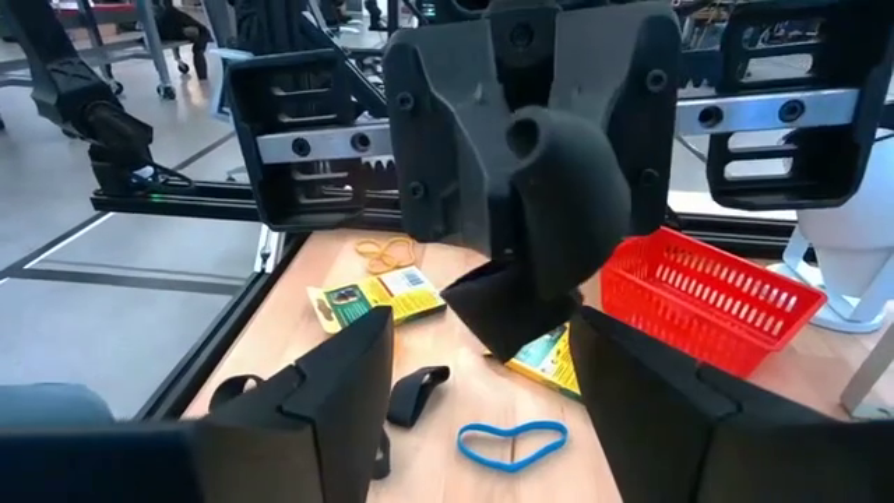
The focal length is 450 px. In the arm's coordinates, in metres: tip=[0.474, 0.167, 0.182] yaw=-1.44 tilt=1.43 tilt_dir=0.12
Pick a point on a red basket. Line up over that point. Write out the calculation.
Red basket: at (724, 330)
Spot straight below the gripper: (489, 326)
Error right in the image ≈ 0.201 m
Error up in the image ≈ 0.179 m
Image right, in the arm's axes = (cos(yaw), sin(yaw)) = (cos(-1.44), sin(-1.44)) = (0.130, -0.991)
Image up, in the arm's axes = (-sin(yaw), cos(yaw)) = (0.991, 0.130)
Move = error right × image right + error up × image up = 0.201 × (0.130, -0.991) + 0.179 × (0.991, 0.130) = (0.204, -0.176) m
Goal = tip + move = (0.474, 0.167) + (0.204, -0.176) = (0.678, -0.009) m
Distance to move = √(0.204² + (-0.176)²) = 0.269 m
Lined up before the move (within 0.02 m)? 0.269 ≥ 0.02, so no
